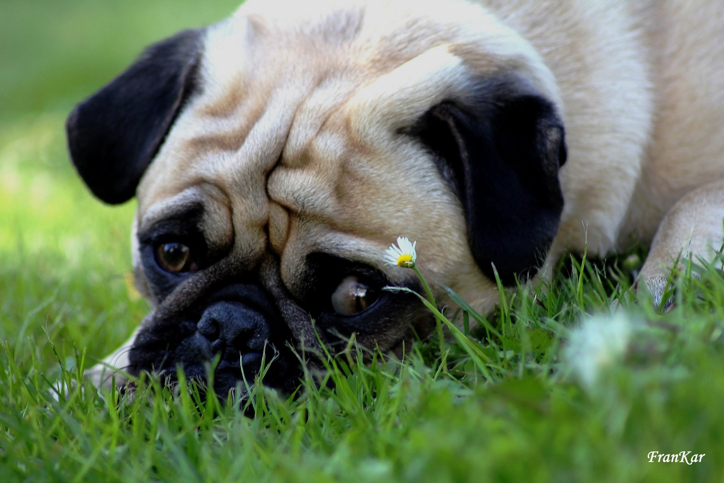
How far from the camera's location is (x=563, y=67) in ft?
10.2

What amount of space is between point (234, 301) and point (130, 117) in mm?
964

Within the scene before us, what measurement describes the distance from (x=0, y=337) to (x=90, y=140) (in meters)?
0.89

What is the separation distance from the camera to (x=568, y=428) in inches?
51.4

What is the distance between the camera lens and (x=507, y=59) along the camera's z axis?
2840mm

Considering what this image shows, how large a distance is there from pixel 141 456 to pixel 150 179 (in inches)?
56.8

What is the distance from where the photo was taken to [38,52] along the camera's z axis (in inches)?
507

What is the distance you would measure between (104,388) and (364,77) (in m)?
1.40

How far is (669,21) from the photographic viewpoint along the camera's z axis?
3352mm

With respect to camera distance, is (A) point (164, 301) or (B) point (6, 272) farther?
(B) point (6, 272)

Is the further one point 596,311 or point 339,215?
point 339,215

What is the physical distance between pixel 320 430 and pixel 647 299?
86 cm

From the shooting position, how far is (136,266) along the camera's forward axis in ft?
10.6

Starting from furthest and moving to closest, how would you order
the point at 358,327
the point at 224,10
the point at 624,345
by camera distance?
the point at 224,10
the point at 358,327
the point at 624,345

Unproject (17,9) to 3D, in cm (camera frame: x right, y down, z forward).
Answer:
(-706, -475, 1547)

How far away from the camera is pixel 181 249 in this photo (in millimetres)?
2758

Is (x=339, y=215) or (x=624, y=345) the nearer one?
(x=624, y=345)

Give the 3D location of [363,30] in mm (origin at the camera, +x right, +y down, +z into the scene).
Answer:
(4, -810, 2898)

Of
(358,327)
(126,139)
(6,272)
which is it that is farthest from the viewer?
(6,272)

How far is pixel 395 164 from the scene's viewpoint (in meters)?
2.65

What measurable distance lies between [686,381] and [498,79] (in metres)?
1.59

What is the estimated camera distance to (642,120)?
312cm

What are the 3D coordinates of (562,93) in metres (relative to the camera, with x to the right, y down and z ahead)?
(0.81, -0.59, 3.03)
